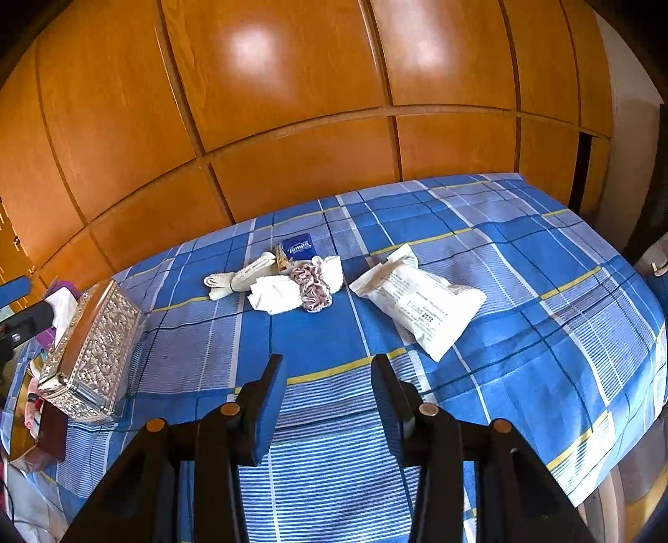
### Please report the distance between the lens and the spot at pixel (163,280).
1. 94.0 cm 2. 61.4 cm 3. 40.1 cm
3.

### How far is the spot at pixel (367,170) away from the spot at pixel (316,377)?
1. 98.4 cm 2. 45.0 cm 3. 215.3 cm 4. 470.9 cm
2.

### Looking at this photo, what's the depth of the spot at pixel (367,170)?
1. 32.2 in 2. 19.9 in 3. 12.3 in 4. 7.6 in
2.

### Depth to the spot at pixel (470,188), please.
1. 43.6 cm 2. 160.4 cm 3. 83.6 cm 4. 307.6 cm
1.

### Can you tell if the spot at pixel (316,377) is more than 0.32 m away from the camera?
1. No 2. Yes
1.

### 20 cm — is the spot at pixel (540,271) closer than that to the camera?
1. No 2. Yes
1.

